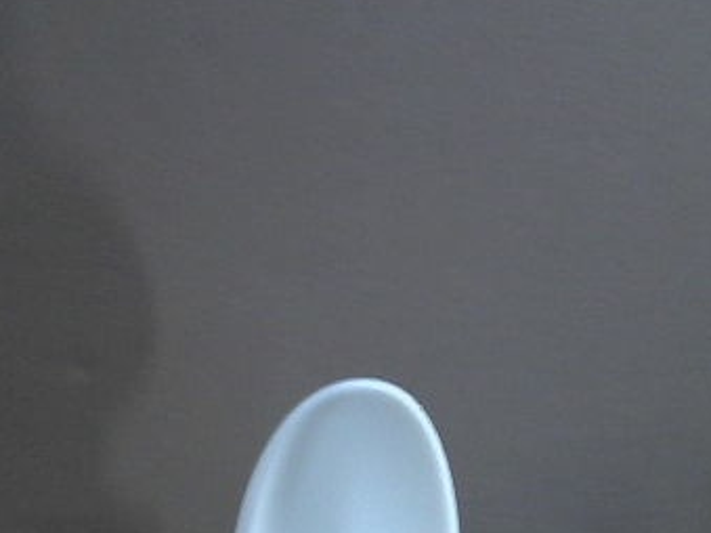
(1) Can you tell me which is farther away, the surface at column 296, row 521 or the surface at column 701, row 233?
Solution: The surface at column 701, row 233.
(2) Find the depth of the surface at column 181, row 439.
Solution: 19.9 centimetres.
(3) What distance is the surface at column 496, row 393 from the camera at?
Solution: 21.6 centimetres.
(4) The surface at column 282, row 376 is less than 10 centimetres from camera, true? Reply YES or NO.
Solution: NO.
